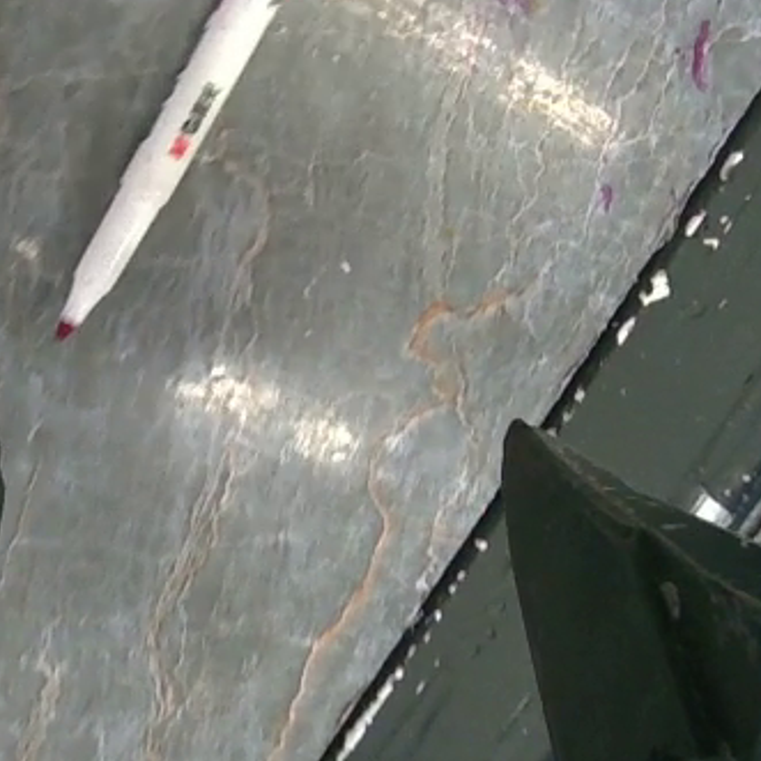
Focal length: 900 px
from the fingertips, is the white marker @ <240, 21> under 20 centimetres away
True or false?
True.
